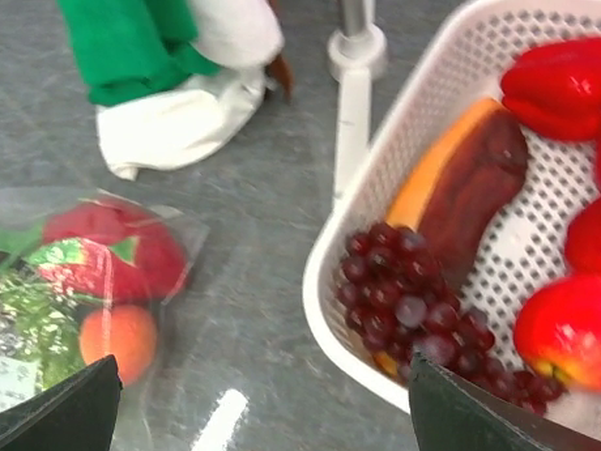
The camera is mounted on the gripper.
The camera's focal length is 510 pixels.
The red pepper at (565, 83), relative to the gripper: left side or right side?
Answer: Right, as far as I can tell.
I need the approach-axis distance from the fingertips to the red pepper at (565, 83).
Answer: The red pepper at (565, 83): 29.9 cm.
